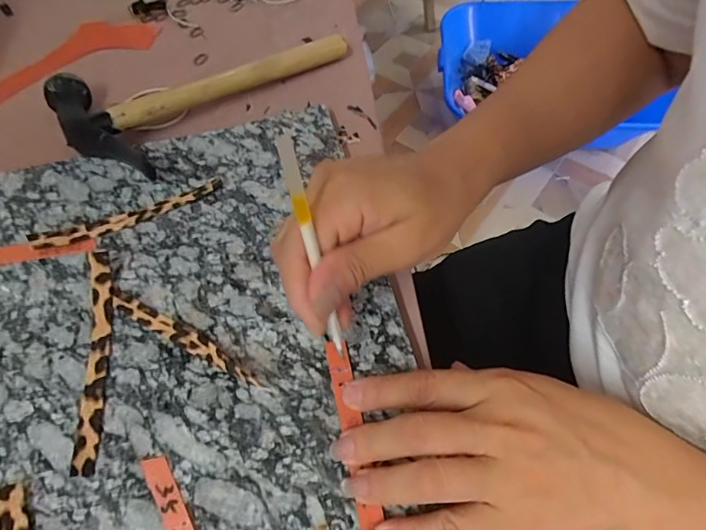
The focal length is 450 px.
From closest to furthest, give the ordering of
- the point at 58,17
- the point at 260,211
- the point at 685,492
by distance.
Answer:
the point at 685,492 → the point at 260,211 → the point at 58,17

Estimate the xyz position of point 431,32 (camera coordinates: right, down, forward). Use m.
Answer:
(0.257, -0.762, 1.463)

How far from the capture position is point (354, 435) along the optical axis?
0.220 meters

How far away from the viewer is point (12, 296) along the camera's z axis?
0.284m

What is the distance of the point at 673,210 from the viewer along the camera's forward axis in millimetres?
169

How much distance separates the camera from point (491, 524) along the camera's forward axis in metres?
0.191

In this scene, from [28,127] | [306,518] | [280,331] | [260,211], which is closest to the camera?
[306,518]

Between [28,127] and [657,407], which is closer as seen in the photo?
[657,407]

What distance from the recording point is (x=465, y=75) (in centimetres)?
137.1

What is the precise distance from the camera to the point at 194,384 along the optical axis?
252 mm

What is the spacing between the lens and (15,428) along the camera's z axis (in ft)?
0.796

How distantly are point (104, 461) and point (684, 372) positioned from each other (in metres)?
0.282

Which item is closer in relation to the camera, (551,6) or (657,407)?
(657,407)

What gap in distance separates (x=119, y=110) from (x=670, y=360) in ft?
1.267

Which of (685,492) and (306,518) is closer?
(685,492)

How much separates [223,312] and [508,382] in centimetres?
16.7

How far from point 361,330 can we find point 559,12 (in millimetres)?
1543

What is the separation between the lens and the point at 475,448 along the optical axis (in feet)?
0.643

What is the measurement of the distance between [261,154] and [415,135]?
103.7cm

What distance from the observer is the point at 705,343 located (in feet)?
0.582

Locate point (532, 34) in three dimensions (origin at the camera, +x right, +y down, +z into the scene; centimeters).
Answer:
(55.6, -71.3, 138.2)

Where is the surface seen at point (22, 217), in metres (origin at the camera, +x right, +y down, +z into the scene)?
(-0.234, -0.034, 0.316)

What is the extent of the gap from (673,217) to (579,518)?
0.426 feet
